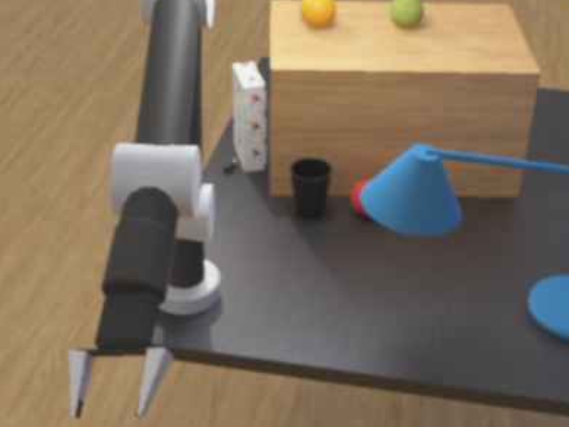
Question: What's the depth of the box near 249,116 in this frame? Use a full sentence.
Answer: The box near 249,116 sits 1.83 metres from the camera.

Question: How far away does the cup near 310,186 sit from the point where this was shot? Use a full sentence.
Answer: Seen from the camera, the cup near 310,186 lies at a depth of 1.73 metres.

Question: Which has the larger distance to the camera, the spot at 375,304 or the spot at 500,187? Use a full sentence.
Answer: Of the spot at 375,304 and the spot at 500,187, the one farther from the camera is the spot at 500,187.

Question: the depth at the spot at 375,16? Use a full sentence.
Answer: The range from the camera to the spot at 375,16 is 1.87 metres.

Question: Give an estimate of the distance between the cup near 310,186 and the spot at 461,149. Use a full sentence.
Answer: Measured point to point, the cup near 310,186 and the spot at 461,149 are 0.29 metres apart.

Question: In this image, is the spot at 195,303 over 2.7 metres away from the camera?
Answer: nope

Question: Relative to the camera, is the spot at 193,372 nearer than the spot at 180,307?
Answer: nope

Question: Need depth of the spot at 461,149 from the camera. Use a full sentence.
Answer: The spot at 461,149 has a depth from the camera of 1.79 metres.

